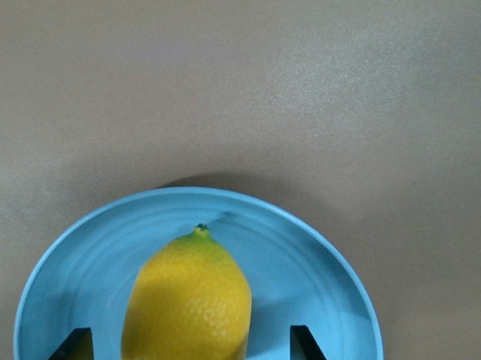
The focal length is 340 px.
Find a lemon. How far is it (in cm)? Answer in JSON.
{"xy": [186, 321], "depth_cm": 13.3}
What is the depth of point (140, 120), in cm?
17.9
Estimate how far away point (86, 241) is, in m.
0.174
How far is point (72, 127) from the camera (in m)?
0.183
